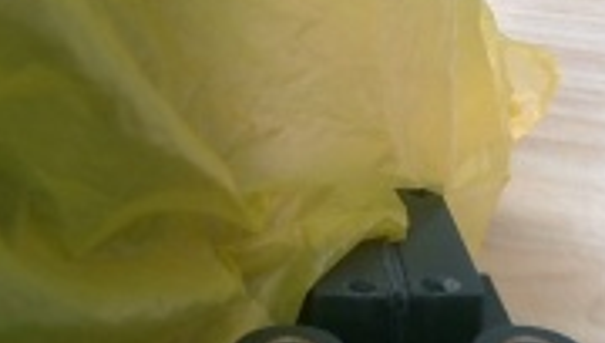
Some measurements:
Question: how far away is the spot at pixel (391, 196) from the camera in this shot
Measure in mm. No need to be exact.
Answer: 104 millimeters

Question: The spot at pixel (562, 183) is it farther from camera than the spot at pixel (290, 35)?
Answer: yep

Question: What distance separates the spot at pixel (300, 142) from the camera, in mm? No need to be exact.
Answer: 99 millimeters

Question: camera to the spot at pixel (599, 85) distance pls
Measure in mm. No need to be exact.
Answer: 225 millimeters

